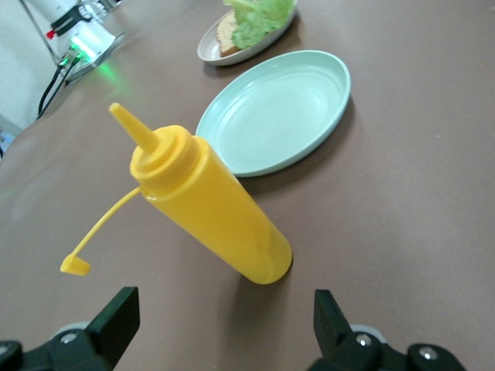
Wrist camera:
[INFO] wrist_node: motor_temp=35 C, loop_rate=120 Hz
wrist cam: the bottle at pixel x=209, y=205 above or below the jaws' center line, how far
0.049m up

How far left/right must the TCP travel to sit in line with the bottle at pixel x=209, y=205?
0.011m to the left

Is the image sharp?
It is a little soft, but the main objects are clear.

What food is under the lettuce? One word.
Bread

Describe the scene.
A yellow squeeze bottle with a tethered cap is on a brownish-grey surface beside an empty light turquoise plate. Behind them is a dish holding bread and lettuce, and part of a white device with a green light shows at the upper left. Two black gripper fingers reach in from the bottom edge.

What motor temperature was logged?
The logged motor temperature was 35 C.

